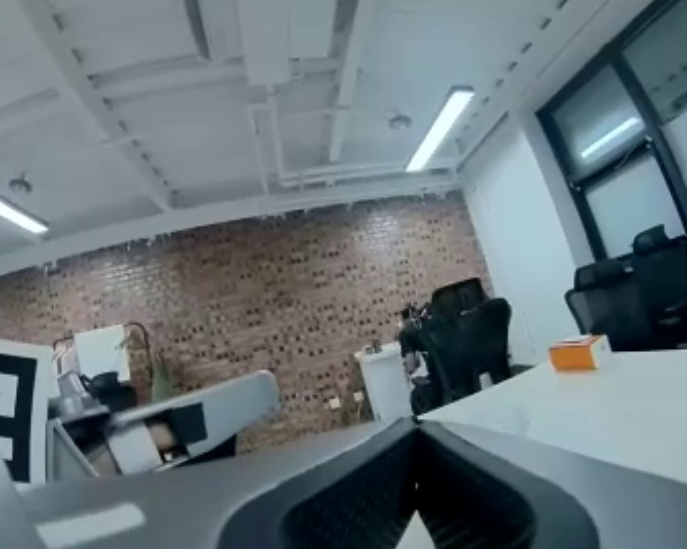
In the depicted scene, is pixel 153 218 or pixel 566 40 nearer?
pixel 566 40

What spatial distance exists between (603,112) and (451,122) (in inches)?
52.18

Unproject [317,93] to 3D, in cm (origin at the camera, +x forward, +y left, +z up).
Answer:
(231.8, 25.7, 144.3)

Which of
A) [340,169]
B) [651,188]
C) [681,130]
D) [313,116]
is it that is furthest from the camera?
[340,169]

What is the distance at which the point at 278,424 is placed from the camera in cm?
292.0

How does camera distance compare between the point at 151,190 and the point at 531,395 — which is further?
the point at 151,190

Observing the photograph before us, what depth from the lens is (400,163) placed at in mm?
3103

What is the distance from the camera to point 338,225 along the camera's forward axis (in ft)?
11.21

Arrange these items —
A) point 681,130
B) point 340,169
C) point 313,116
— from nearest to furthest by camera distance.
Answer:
point 681,130 → point 313,116 → point 340,169

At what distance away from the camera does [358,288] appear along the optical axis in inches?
129.35

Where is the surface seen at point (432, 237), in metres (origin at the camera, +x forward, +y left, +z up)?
(3.500, -1.037, 0.440)

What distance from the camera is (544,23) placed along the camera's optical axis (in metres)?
1.64

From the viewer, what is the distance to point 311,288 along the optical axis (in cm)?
323.4

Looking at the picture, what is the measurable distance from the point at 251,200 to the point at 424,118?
1985 millimetres

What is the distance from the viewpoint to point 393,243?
343.9 centimetres

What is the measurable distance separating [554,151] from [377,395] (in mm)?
2908

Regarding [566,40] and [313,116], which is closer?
[566,40]

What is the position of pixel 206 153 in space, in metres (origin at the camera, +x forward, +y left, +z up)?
(2.790, 1.309, 1.105)

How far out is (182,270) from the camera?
315.7 centimetres

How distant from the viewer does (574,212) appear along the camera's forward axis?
221.2cm

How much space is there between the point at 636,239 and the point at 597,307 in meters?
0.74

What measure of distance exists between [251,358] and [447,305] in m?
2.18

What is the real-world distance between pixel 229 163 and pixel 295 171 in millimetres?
694
